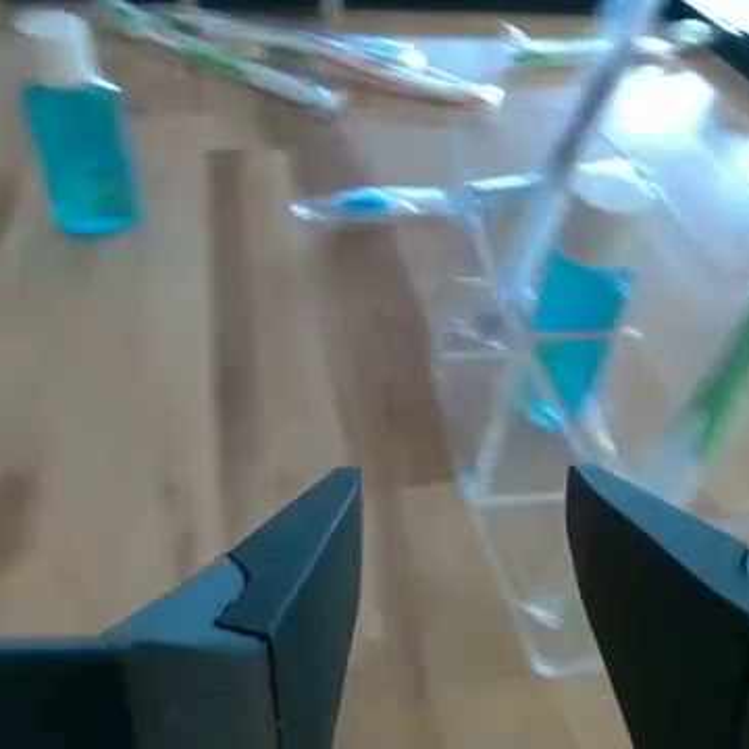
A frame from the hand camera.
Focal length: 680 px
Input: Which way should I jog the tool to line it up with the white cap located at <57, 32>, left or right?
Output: left
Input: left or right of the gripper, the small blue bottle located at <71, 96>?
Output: left
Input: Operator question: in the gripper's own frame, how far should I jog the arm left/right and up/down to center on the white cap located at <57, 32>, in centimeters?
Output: 13.7 cm to the left, 8.6 cm up
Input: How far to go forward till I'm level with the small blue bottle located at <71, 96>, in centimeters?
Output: about 17.6 cm
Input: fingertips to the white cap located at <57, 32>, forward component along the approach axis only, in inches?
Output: about 6.7 in
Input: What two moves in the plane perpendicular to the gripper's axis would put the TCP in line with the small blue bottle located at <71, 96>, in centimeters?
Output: 13.9 cm to the left, 6.5 cm up
